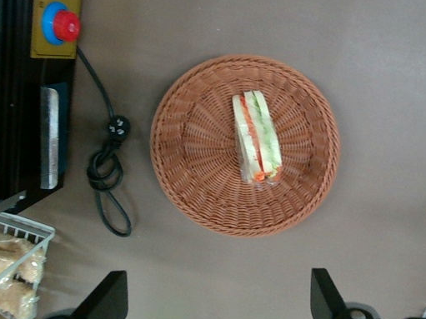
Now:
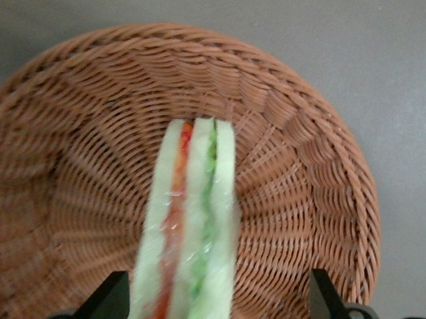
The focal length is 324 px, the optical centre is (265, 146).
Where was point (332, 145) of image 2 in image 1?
[304, 89]
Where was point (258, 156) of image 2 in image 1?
[275, 103]
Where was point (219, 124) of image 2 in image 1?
[255, 92]
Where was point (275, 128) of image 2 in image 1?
[280, 89]
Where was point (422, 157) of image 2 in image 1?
[356, 86]
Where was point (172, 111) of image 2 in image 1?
[231, 92]
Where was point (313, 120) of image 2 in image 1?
[294, 81]
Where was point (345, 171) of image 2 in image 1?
[313, 100]
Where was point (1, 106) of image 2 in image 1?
[165, 106]
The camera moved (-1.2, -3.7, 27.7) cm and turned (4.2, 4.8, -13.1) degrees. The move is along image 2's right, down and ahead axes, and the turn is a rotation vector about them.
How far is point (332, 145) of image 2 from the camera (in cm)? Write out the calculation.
In image 1: (304, 89)
Lens distortion: small
With the camera's turn undone = (304, 89) rotated by (-4.2, -4.8, 13.1) degrees = (286, 120)
Shift in x = 286 - 332 = -46 px
Pixels from centre = 286 - 265 = 21 px
Depth = (focal length × move right - pixels from centre × move ahead) / shift = (324 × (-1.2) - 21 × 27.7) / (-46) = (-388.8 - 581.7) / (-46) = -970.5 / (-46) = 21.1 cm
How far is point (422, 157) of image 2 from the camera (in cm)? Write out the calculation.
In image 1: (356, 86)
Lens distortion: small
With the camera's turn undone = (356, 86) rotated by (-4.2, -4.8, 13.1) degrees = (335, 129)
Shift in x = 335 - 422 = -87 px
Pixels from centre = 335 - 265 = 70 px
Depth = (focal length × move right - pixels from centre × move ahead) / shift = (324 × (-1.2) - 70 × 27.7) / (-87) = (-388.8 - 1939) / (-87) = -2327.8 / (-87) = 26.8 cm
